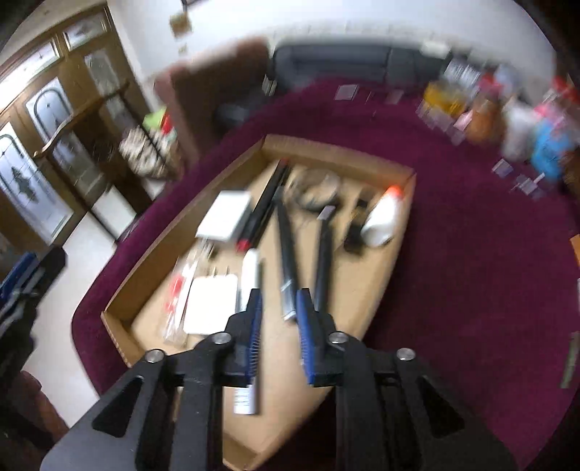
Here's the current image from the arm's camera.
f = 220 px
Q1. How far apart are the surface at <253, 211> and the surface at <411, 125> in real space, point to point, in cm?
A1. 33.6

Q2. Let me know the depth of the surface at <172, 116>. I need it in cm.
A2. 104.6

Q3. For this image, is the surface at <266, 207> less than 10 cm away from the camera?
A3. No

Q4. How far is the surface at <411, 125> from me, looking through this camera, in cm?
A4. 31.7

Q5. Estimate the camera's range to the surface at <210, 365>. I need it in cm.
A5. 6.3

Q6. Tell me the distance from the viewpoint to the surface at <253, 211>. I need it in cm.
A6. 23.3

